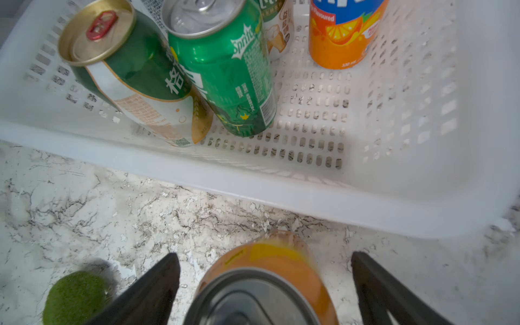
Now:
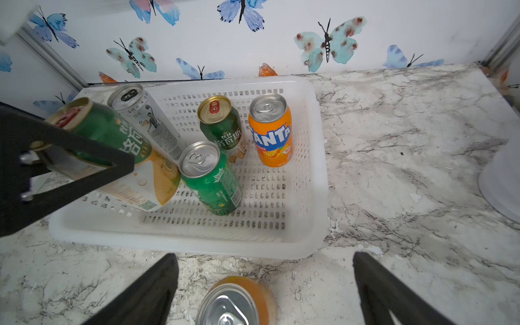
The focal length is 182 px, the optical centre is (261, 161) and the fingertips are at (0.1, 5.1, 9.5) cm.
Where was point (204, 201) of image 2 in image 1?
[214, 103]
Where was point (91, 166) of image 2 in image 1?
out of view
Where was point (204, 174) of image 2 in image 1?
[212, 29]
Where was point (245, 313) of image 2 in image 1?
out of view
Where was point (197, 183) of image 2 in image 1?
[200, 54]
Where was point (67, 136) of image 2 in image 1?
out of view
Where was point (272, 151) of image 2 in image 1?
[346, 26]
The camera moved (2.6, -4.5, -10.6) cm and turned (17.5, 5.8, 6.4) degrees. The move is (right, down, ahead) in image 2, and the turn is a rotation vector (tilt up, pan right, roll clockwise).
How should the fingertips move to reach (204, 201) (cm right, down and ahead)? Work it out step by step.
Same point in image 1: (214, 103)
Lens distortion: small, but non-square pixels can throw off triangulation
Estimated depth ≈ 25.0 cm
Right of the camera ≈ -7.9 cm
Down from the camera ≈ 5.1 cm
From the fingertips = (right, down, depth) − fingertips = (-7.9, 5.1, 25.0) − (0.1, 5.1, 9.5) = (-8.0, 0.0, 15.5) cm
Between the fingers? no
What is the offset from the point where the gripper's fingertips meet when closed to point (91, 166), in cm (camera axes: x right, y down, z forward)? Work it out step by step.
Same point in image 1: out of view, so can't triangulate
Estimated depth ≈ 14.2 cm
Right of the camera = (x − centre x) × depth / focal length = (91 − 261) × 14.2 / 182 = -13.3 cm
Down from the camera = (y − centre y) × depth / focal length = (166 − 161) × 14.2 / 182 = 0.4 cm
From the fingertips = (right, down, depth) − fingertips = (-13.3, 0.4, 14.2) − (0.1, 5.1, 9.5) = (-13.4, -4.7, 4.7) cm
Between the fingers? no
